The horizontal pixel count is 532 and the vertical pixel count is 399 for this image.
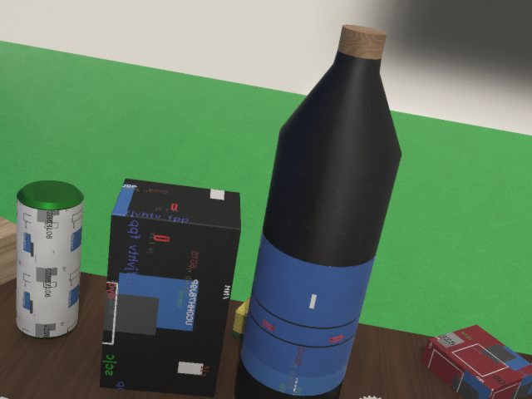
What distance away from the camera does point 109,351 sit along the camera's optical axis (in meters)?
0.507

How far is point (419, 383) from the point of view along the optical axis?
593 mm

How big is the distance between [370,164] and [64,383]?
1.005ft

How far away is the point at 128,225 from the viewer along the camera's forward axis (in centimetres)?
46.3

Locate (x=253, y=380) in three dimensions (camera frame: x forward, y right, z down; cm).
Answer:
(50.3, -0.9, 14.2)

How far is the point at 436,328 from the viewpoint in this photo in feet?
7.128

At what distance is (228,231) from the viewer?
18.47 inches

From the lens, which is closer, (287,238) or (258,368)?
(287,238)

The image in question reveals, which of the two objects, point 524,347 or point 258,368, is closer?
point 258,368

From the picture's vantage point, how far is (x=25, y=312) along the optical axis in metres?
0.553

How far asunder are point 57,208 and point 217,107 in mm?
3710

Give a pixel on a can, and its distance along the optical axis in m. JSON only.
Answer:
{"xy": [48, 258], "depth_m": 0.529}

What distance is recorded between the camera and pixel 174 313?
496 mm

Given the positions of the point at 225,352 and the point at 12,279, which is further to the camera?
the point at 12,279

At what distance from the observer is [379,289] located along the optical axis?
7.716 feet

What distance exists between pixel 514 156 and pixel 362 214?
4116 mm

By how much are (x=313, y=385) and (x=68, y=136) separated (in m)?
3.003

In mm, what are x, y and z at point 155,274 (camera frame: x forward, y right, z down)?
(481, -83, 57)
